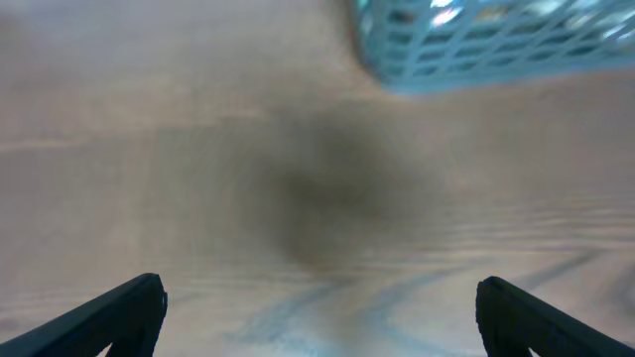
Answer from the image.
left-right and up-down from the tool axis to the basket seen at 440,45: right: 10 centimeters, up: 5 centimeters
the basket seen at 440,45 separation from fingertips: 24 centimeters
